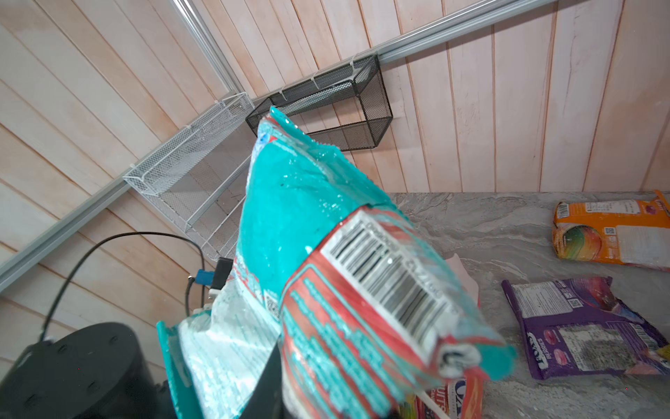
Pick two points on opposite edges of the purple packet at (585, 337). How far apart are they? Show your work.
Actual span ≈ 13.1 cm
Endpoints: (584, 278), (587, 374)
Apparent span = √((587 − 584)² + (374 − 278)²) = 96 px
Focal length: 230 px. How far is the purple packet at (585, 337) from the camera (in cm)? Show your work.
Distance = focal length × actual span ÷ apparent span = 230 × 13.1 ÷ 96 = 31.4 cm
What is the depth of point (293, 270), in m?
0.07
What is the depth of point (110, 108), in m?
0.52
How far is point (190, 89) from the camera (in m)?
0.64
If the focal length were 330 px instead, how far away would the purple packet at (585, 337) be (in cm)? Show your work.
Distance = focal length × actual span ÷ apparent span = 330 × 13.1 ÷ 96 = 45.0 cm
